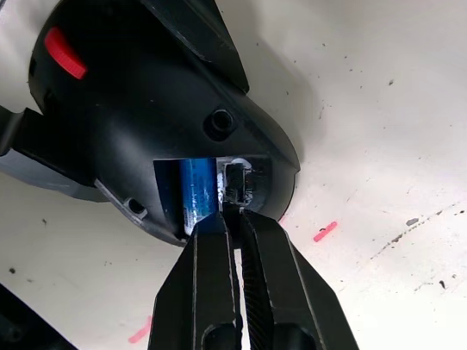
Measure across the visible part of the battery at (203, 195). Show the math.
Real span ≈ 1.2 cm
Edge pixels: (182, 197), (216, 195)
Apparent span = √((216 − 182)² + (197 − 195)²) = 34 px
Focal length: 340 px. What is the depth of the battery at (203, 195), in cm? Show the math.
Distance from the camera = focal length × real span / apparent span = 340 × 1.2 / 34 = 12.0 cm
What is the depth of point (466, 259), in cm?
12.7
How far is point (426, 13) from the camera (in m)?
0.103
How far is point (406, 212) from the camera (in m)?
0.125
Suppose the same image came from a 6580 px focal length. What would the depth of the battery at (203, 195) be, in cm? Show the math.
Distance from the camera = focal length × real span / apparent span = 6580 × 1.2 / 34 = 232.2 cm
